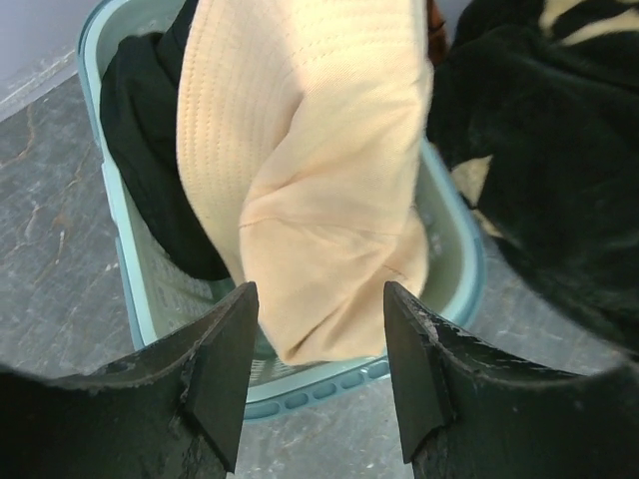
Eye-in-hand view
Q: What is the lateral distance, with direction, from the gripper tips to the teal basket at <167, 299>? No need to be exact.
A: 0.09 m left.
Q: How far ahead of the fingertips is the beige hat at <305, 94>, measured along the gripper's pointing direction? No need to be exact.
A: 0.07 m.
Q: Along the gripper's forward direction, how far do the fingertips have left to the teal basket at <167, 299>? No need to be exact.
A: 0.04 m.
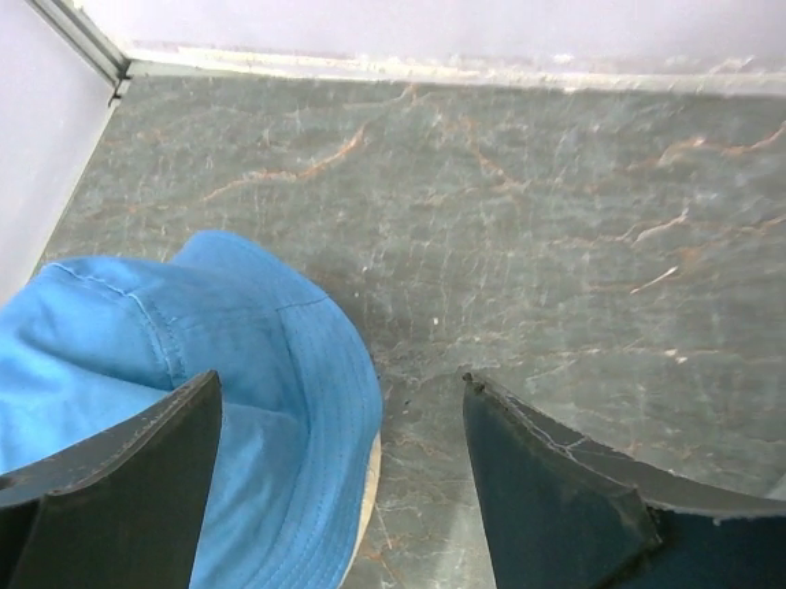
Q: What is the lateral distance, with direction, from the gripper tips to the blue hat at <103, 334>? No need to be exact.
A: 0.09 m left.
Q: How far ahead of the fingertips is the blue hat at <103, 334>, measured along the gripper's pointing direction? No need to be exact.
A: 0.05 m.
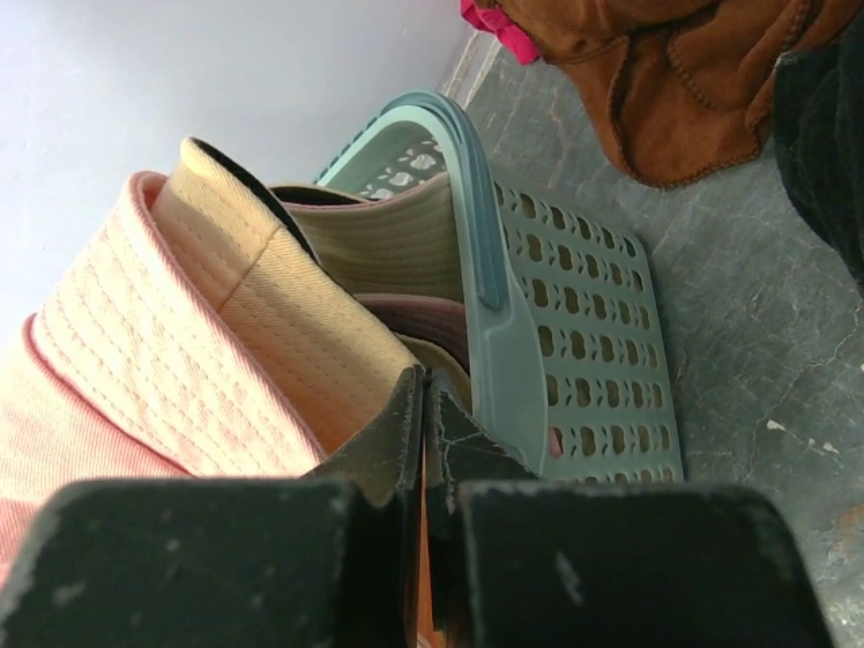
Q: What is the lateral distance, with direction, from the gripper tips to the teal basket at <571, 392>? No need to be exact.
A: 0.06 m right.
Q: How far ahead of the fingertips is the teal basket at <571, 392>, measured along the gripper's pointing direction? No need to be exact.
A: 0.04 m.
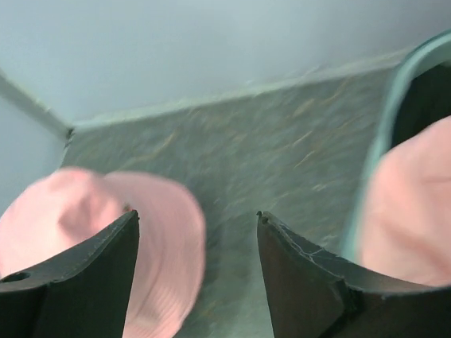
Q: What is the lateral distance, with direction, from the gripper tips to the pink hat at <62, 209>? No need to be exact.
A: 0.13 m left.
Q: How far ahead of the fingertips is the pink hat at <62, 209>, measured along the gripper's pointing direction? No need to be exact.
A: 0.09 m.
